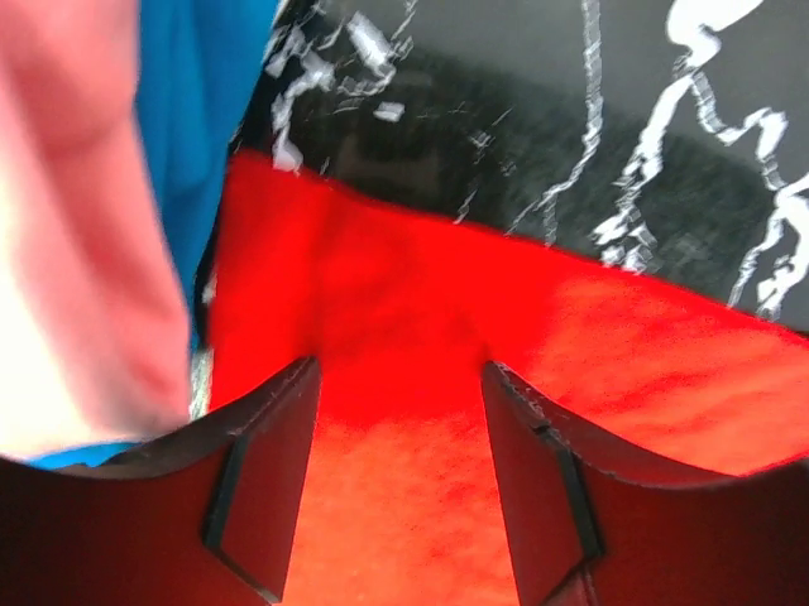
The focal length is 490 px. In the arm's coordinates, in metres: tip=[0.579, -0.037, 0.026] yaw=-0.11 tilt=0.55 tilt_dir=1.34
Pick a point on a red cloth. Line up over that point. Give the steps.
Red cloth: at (402, 299)
Where the gripper would land: (398, 363)
Error right in the picture ≈ 0.001 m
Error up in the picture ≈ 0.021 m
Picture right, in the arm's axes = (cos(yaw), sin(yaw)) = (cos(-0.11), sin(-0.11)) = (0.994, -0.110)
Picture up, in the arm's axes = (-sin(yaw), cos(yaw)) = (0.110, 0.994)
Move = error right · picture right + error up · picture up = 0.001 · (0.994, -0.110) + 0.021 · (0.110, 0.994) = (0.003, 0.021) m
Target = tip + move = (0.579, -0.037) + (0.003, 0.021) = (0.582, -0.016) m
Distance to move = √(0.003² + 0.021²) = 0.021 m
Lined up before the move (within 0.02 m)? 0.021 ≥ 0.02, so no
